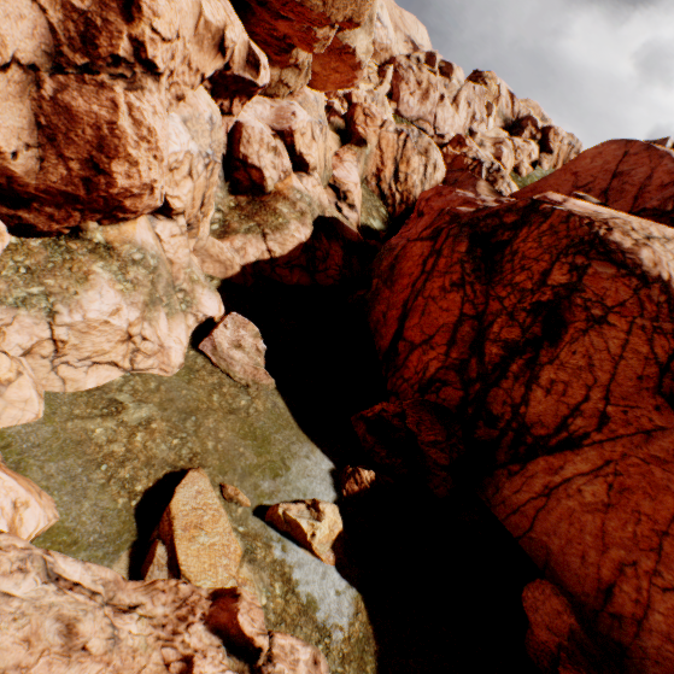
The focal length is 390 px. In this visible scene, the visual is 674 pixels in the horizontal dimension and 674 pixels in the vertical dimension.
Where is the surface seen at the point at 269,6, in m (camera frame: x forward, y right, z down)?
(17.51, -3.01, -14.87)

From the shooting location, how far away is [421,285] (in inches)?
781

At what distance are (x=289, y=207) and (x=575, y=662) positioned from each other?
23.8 m

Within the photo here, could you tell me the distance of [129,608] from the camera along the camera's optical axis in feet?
25.4

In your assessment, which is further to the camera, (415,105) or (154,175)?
(415,105)

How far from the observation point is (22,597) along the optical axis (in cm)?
623

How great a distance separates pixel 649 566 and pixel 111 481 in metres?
16.5

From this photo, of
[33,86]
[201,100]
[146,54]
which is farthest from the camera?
[201,100]

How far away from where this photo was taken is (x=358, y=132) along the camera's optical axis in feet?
124

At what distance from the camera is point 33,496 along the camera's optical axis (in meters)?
8.77

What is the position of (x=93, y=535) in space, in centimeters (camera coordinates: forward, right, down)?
(956, -590, 484)

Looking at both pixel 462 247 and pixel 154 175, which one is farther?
pixel 462 247

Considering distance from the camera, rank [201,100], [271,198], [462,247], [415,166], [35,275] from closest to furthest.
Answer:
[35,275] → [201,100] → [462,247] → [271,198] → [415,166]

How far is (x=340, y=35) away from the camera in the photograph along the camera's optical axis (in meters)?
25.1

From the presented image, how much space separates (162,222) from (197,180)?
6.91 ft

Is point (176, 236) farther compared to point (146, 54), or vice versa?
point (176, 236)

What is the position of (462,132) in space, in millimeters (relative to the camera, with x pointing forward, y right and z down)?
(57057, 18808, -30559)

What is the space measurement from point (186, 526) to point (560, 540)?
12.9 m

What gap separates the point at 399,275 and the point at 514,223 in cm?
658

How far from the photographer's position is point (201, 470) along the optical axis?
38.1 ft

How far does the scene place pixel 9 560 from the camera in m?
6.30

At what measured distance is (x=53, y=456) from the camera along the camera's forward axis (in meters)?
10.4

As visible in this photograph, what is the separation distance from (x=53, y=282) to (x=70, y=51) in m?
5.98
